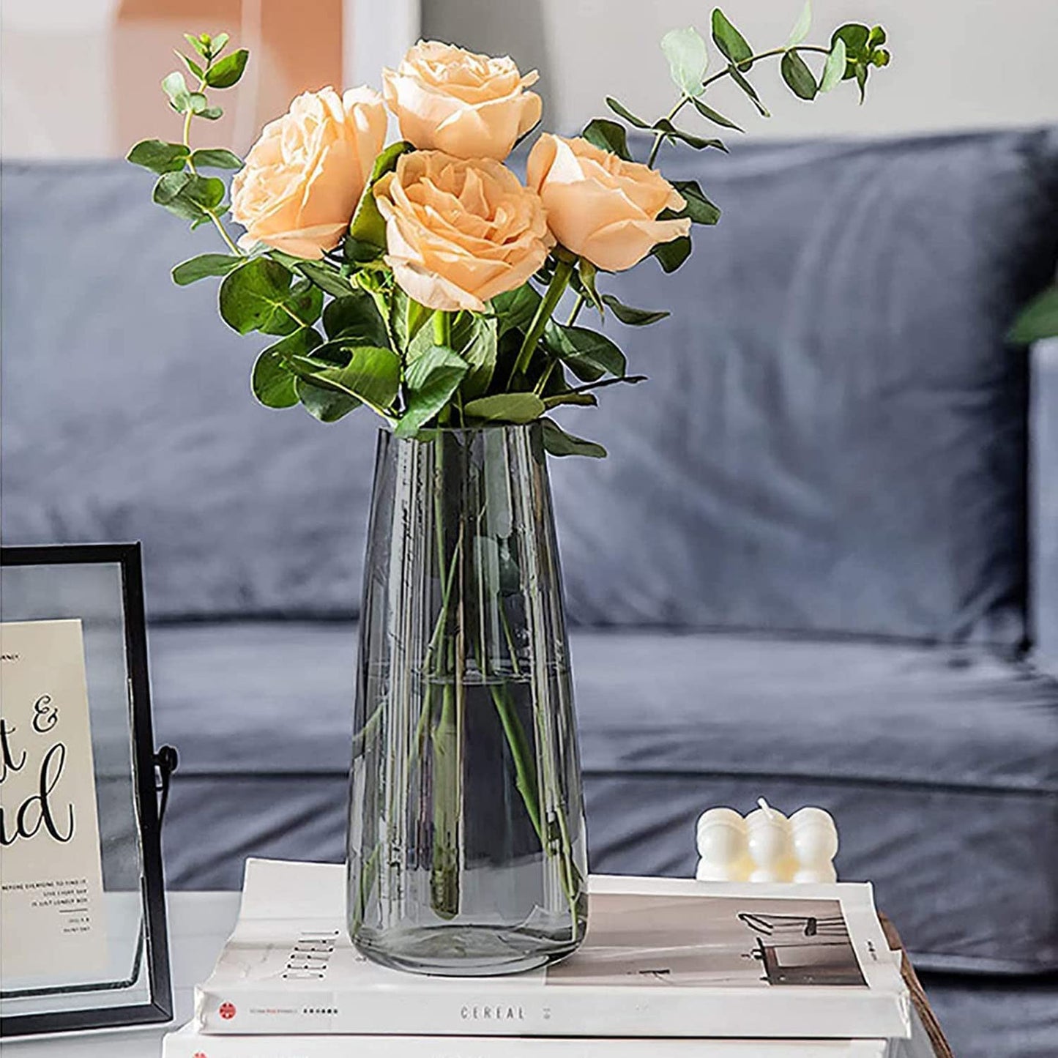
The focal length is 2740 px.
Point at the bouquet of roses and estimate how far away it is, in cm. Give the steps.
Position in the image: (451, 226)
Edges: (176, 280), (884, 62)
Span in pixels = sqrt((884 - 176)^2 + (280 - 62)^2) = 741 px
Actual span: about 28.7 cm
Distance from the camera = focal length * actual span / span in pixels = 2740 * 28.7 / 741 = 106.1 cm
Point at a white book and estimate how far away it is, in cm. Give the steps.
Position in the image: (581, 991)
Edges: (200, 986), (898, 970)
Span in pixels = sqrt((898 - 200)^2 + (986 - 970)^2) = 698 px
Actual span: about 28.0 cm
Distance from the camera = focal length * actual span / span in pixels = 2740 * 28.0 / 698 = 109.9 cm
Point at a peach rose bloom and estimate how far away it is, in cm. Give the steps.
Position in the image: (460, 228)
Edges: (375, 187), (537, 269)
Span in pixels = sqrt((537 - 375)^2 + (269 - 187)^2) = 182 px
Actual span: about 6.8 cm
Distance from the camera = focal length * actual span / span in pixels = 2740 * 6.8 / 182 = 102.4 cm
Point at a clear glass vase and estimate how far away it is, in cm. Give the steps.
Position in the image: (466, 715)
Edges: (463, 432), (466, 974)
Span in pixels = sqrt((466 - 463)^2 + (974 - 432)^2) = 542 px
Actual span: about 21.4 cm
Distance from the camera = focal length * actual span / span in pixels = 2740 * 21.4 / 542 = 108.2 cm
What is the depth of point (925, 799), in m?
1.79
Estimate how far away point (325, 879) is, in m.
1.23
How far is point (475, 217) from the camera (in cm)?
102.5
